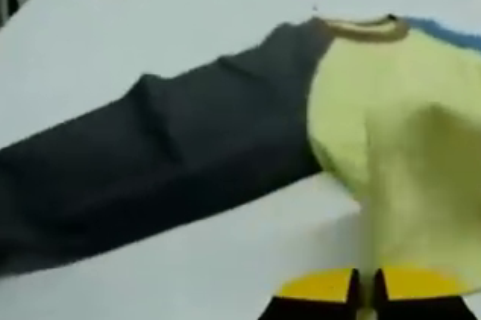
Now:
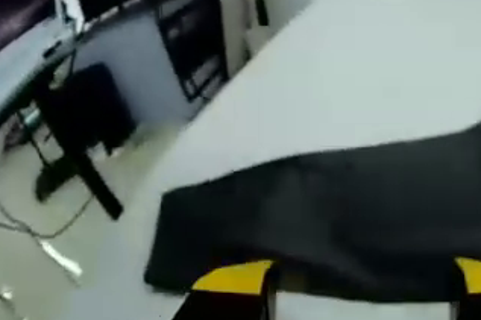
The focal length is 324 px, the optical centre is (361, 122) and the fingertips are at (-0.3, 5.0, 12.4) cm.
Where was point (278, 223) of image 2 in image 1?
out of view
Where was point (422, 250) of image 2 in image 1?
[90, 211]
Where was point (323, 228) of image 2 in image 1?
[17, 210]
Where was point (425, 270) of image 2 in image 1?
[86, 229]
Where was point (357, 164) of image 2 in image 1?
[38, 147]
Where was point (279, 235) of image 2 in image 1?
out of view
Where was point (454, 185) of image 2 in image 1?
[108, 147]
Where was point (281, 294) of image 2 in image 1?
[1, 278]
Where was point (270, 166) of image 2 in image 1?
out of view
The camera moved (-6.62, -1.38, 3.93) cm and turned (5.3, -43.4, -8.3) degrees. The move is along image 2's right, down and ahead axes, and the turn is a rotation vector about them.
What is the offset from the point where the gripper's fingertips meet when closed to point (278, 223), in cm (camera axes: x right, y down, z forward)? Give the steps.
Match in image 1: out of view, so can't triangulate
Depth by eye ≈ 17.8 cm
Right of the camera ≈ -4.9 cm
Down from the camera ≈ 5.8 cm
From the fingertips = (right, down, depth) − fingertips = (-4.9, 5.8, 17.8) − (-0.3, 5.0, 12.4) = (-4.6, 0.8, 5.4) cm
Between the fingers? no
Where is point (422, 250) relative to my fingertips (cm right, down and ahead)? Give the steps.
Match in image 1: (90, 211)
Lens distortion: too large to triangulate
Depth by eye ≈ 15.2 cm
Right of the camera ≈ 3.1 cm
Down from the camera ≈ 6.5 cm
From the fingertips = (right, down, depth) − fingertips = (3.1, 6.5, 15.2) − (-0.3, 5.0, 12.4) = (3.4, 1.5, 2.8) cm
Between the fingers? no
